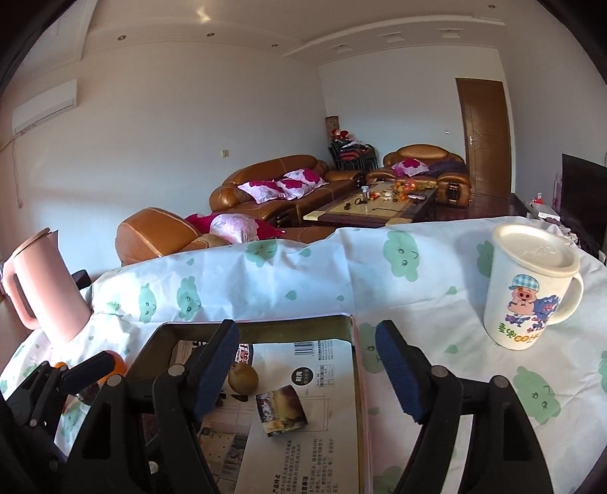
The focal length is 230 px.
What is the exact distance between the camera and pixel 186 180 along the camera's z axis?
2.250 metres

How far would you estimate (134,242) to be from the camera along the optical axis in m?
1.110

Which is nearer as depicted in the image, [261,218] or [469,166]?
[261,218]

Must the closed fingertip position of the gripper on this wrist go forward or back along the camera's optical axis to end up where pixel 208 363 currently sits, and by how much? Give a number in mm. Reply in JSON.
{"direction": "back", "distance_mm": 51}

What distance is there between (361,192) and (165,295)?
199.6 cm

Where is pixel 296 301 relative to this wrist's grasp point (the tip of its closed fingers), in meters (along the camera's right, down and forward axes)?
(-0.012, 0.009, 0.139)

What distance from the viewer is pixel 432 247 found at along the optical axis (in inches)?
9.81

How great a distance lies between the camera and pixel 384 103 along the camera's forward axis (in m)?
3.310

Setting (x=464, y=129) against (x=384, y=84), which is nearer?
(x=464, y=129)

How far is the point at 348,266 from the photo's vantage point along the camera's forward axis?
260 millimetres

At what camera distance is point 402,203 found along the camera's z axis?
5.393 ft

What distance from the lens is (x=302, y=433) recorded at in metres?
0.136

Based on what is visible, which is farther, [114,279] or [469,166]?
[469,166]

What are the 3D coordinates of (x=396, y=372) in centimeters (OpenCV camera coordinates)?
(3.7, 4.6, 8.3)

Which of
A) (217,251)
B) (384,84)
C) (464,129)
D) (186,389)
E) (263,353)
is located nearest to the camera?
(186,389)

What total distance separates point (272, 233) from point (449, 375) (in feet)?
4.929

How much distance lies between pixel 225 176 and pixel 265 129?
1006mm

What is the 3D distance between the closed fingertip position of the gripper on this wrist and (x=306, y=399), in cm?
8.1

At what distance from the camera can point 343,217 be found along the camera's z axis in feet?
5.067

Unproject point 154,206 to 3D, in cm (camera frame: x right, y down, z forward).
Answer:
(-158.2, -57.5, 200.7)

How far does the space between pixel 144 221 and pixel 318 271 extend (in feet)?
4.230

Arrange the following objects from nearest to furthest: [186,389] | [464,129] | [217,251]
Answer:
[186,389]
[217,251]
[464,129]

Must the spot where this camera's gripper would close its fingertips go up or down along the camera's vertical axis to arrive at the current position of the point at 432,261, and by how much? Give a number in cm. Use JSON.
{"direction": "up", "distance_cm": 3.7}

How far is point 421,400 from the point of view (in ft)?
0.200

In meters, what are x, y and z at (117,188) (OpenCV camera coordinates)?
(-1.838, -0.713, 1.638)

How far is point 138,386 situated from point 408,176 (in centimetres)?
344.0

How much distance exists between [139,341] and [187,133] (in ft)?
8.776
